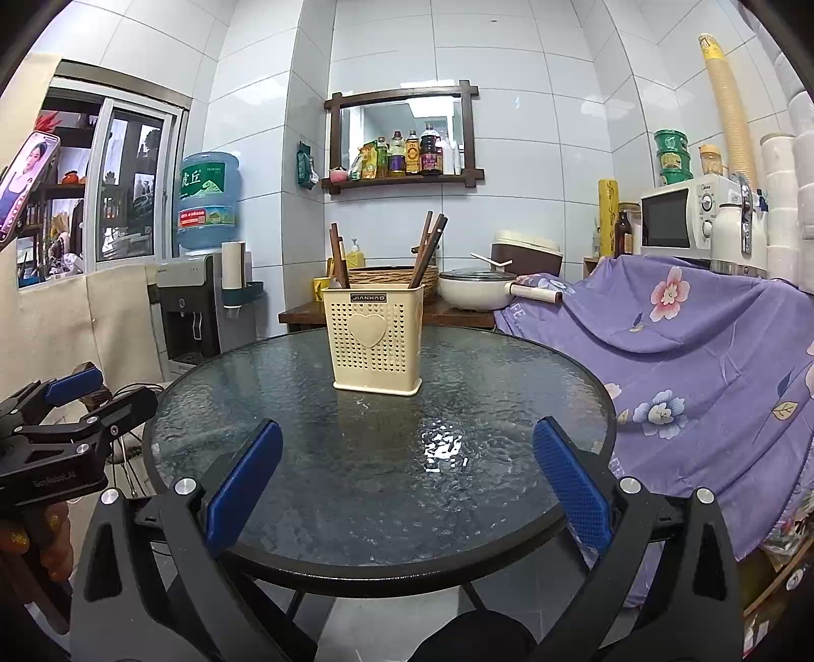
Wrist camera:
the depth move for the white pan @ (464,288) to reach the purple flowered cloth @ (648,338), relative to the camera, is closer
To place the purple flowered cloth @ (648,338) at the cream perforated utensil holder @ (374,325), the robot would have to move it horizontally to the left in the image.
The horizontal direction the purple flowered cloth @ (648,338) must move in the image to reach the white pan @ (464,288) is left.
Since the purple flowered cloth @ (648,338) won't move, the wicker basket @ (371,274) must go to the right in the image to meet it.
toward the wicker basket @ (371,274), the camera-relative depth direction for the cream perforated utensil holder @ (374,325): farther
